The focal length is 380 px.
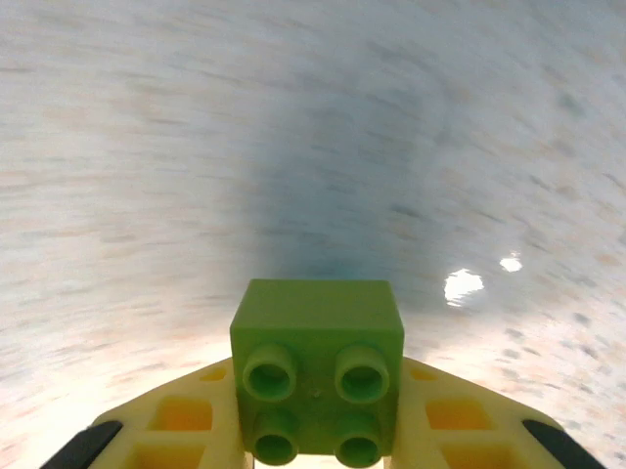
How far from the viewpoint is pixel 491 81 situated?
0.09m

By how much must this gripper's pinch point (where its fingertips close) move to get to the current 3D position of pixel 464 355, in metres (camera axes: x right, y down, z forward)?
(0.042, 0.000, 0.019)

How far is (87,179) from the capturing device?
110mm

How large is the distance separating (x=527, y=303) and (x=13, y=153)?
0.502 ft

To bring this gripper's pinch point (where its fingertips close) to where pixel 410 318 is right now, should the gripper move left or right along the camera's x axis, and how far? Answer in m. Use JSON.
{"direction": "right", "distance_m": 0.026}

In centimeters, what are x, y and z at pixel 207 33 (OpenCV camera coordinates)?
(-2.7, -5.2, 9.6)

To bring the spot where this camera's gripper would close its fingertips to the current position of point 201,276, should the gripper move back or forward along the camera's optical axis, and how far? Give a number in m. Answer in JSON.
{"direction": "forward", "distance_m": 0.021}

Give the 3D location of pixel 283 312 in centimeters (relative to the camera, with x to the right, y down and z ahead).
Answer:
(-0.6, 1.4, 7.5)

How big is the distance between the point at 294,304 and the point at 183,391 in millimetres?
27

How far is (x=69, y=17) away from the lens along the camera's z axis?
3.88 inches

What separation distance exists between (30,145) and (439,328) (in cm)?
12.9

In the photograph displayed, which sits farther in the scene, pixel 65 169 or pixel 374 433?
pixel 65 169

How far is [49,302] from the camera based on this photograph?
12.3cm

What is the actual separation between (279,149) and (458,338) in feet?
0.24

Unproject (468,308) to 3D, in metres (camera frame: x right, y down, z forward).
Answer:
(0.043, 0.020, 0.108)

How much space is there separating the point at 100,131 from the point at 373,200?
0.256 ft

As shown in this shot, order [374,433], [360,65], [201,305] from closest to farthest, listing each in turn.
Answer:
[374,433], [360,65], [201,305]

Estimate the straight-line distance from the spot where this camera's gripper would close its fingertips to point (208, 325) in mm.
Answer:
43

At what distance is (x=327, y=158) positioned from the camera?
10.1 cm

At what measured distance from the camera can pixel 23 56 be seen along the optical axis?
10.3cm

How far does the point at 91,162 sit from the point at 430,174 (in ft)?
0.31

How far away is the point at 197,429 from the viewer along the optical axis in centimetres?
7.1

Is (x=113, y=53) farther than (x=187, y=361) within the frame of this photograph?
No

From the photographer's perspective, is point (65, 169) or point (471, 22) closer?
point (471, 22)

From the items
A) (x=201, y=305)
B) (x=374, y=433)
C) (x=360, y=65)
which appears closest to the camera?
(x=374, y=433)

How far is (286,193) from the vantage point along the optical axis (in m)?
0.10

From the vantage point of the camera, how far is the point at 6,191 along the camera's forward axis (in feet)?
0.37
